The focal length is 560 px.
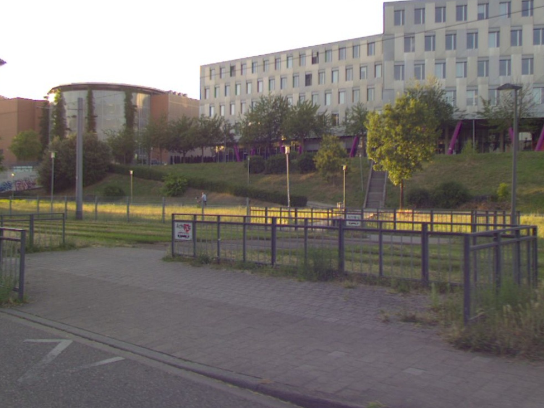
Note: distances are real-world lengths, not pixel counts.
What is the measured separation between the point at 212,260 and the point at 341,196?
2093 inches

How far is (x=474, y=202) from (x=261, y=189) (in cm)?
2817

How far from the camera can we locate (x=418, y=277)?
8.78 metres

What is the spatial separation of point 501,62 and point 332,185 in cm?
2881

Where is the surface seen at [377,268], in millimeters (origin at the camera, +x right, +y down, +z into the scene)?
(1690, 1003, 8996)

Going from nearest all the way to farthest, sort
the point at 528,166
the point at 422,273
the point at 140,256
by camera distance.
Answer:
the point at 422,273
the point at 140,256
the point at 528,166

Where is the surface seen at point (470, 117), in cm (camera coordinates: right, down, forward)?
(2627, -1111, 7338)

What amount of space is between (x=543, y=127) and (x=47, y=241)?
69805 mm

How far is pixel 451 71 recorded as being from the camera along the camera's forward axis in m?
73.9

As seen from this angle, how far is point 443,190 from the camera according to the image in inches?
2088

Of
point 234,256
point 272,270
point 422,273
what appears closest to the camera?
point 422,273

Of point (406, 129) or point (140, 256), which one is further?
point (406, 129)

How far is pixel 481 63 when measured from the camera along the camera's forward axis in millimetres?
73283

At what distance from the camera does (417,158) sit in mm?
40784

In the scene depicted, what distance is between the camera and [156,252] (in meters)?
13.5

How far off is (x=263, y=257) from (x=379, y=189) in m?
52.2

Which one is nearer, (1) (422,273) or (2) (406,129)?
(1) (422,273)

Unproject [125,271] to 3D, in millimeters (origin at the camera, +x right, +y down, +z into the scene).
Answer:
(-2692, 1210, 10264)

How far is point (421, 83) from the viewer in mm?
74879

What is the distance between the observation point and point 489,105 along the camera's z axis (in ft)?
216

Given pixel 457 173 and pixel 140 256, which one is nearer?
pixel 140 256

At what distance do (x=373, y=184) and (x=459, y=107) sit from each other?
19.3 m

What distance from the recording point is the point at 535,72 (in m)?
71.2
